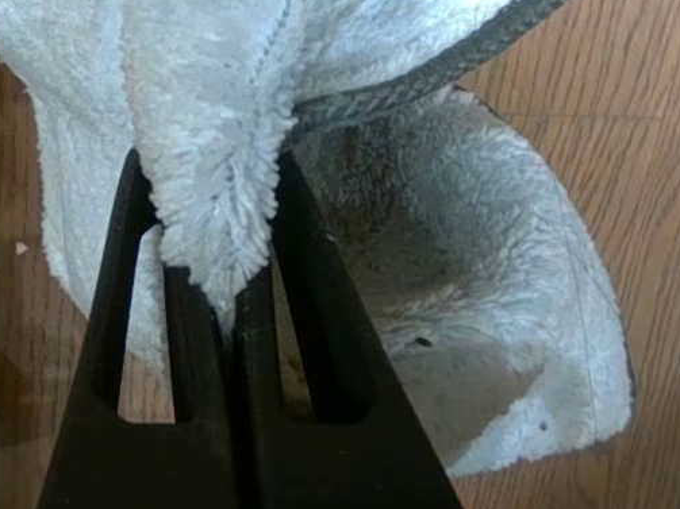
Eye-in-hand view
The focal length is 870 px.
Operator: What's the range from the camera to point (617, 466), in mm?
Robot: 618
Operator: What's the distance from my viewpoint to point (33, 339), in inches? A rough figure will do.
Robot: 20
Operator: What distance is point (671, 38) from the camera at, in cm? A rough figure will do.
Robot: 49
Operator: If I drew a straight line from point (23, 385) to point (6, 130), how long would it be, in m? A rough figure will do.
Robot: 0.16
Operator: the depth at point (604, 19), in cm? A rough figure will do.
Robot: 48
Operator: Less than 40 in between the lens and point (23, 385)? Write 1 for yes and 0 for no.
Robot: 1
